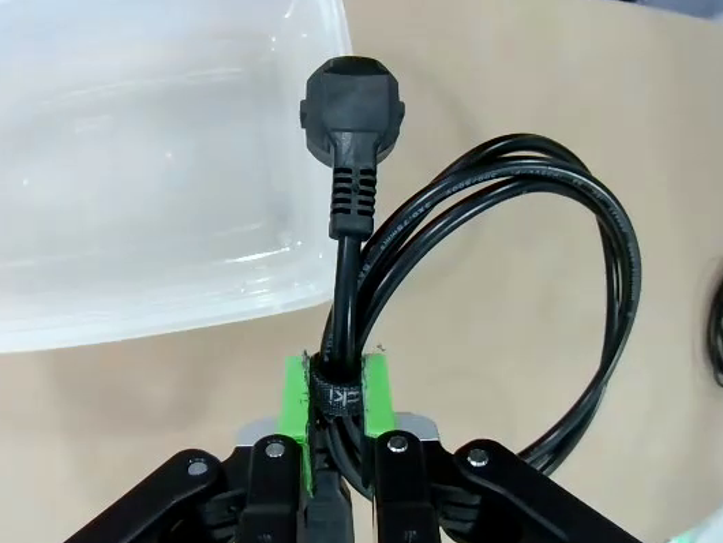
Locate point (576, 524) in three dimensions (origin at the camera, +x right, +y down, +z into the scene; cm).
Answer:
(4.3, 5.0, 8.2)

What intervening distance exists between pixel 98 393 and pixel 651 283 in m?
0.481

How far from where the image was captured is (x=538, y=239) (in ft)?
1.257

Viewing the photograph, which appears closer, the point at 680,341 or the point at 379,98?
the point at 379,98

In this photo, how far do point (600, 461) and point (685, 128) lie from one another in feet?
1.117

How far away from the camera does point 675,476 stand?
0.436 meters

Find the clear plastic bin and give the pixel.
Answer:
(109,137)

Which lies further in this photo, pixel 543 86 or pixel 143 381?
pixel 543 86

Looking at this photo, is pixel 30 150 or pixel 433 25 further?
pixel 433 25

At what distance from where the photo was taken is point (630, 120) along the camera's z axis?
399mm

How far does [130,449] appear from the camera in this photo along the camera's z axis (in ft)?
1.077

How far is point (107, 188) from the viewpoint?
0.310 meters

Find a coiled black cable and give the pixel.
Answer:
(558,202)

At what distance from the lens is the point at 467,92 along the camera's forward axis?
0.366 meters

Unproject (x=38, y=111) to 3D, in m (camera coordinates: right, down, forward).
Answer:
(-0.235, -0.118, 0.294)

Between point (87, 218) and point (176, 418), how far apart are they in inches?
6.21

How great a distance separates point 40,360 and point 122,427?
3.19 inches

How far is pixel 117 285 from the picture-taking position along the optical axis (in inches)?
12.43

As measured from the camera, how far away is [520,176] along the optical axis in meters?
0.155
